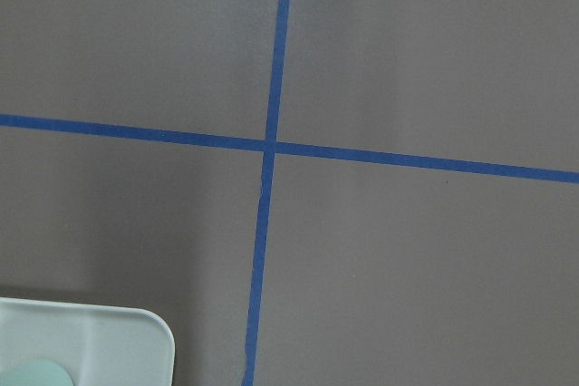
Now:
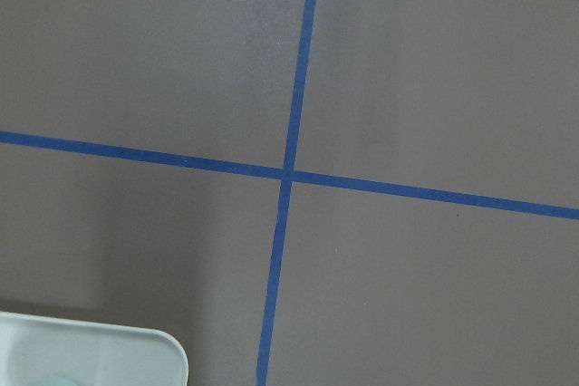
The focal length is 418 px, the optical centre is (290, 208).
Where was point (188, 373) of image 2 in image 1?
[176, 352]
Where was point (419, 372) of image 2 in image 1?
[413, 345]
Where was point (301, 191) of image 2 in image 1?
[284, 163]
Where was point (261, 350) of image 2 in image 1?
[249, 326]
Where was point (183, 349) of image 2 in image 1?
[168, 327]
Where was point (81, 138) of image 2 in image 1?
[55, 116]
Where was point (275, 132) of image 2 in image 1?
[255, 103]
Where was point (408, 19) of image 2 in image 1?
out of view
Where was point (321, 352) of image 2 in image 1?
[310, 327]
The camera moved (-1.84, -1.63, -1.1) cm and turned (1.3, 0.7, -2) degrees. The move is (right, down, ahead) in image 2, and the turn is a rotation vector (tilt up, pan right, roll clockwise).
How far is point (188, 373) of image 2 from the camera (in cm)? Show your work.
Match in image 1: (176, 352)
Lens distortion: small
Without the rotation = (176, 352) rotated by (-1.3, -0.7, 2) degrees = (164, 359)
Shift in x = 164 - 188 = -24 px
Pixels from centre = 164 - 290 = -126 px
Depth = (focal length × move right - pixels from centre × move ahead) / shift = (418 × (-1.84) - (-126) × (-1.1)) / (-24) = (-769.12 - 138.6) / (-24) = -907.72 / (-24) = 37.8 cm
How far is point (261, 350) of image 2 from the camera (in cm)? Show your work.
Match in image 1: (249, 326)
Lens distortion: small
Without the rotation = (249, 326) rotated by (-1.3, -0.7, 2) degrees = (239, 335)
Shift in x = 239 - 261 = -22 px
Pixels from centre = 239 - 290 = -51 px
Depth = (focal length × move right - pixels from centre × move ahead) / shift = (418 × (-1.84) - (-51) × (-1.1)) / (-22) = (-769.12 - 56.1) / (-22) = -825.22 / (-22) = 37.5 cm
